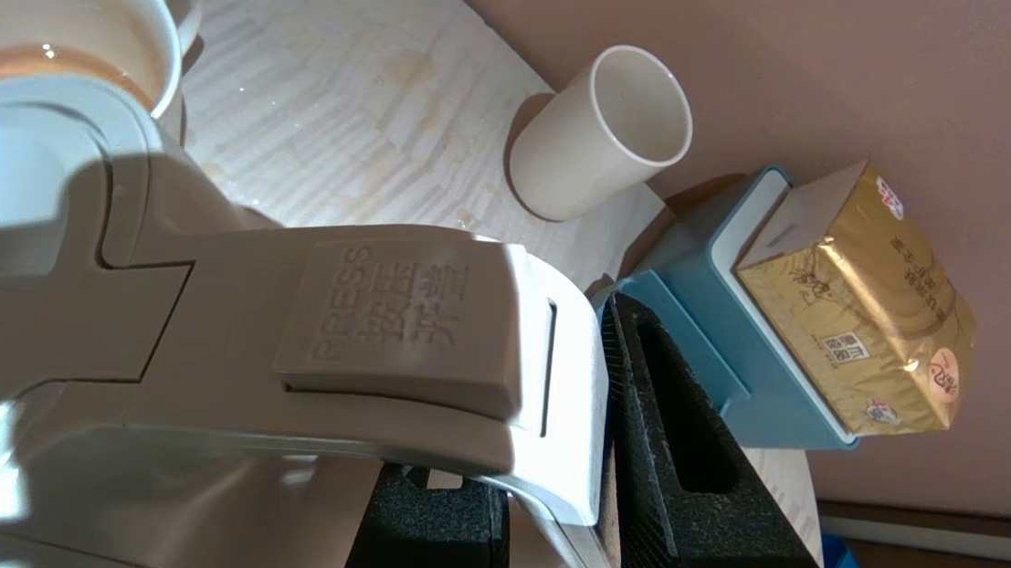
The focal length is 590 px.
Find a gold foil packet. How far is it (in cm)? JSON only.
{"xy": [858, 301], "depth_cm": 31.0}
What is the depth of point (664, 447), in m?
0.083
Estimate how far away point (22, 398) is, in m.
0.071
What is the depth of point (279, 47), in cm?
33.5
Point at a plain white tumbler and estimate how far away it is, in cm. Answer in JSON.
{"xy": [598, 131], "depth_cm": 30.8}
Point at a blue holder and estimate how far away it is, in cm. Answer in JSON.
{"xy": [721, 337], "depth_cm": 37.2}
